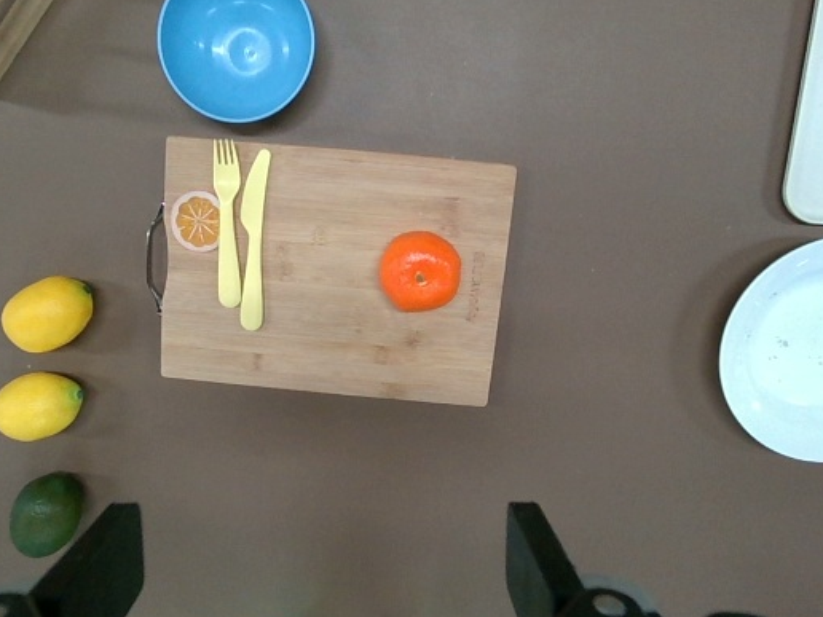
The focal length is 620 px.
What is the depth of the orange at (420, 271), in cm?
53.5
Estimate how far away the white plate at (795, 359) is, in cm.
62.0
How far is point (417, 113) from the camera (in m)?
0.578
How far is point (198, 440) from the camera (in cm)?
64.0
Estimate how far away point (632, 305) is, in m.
0.605
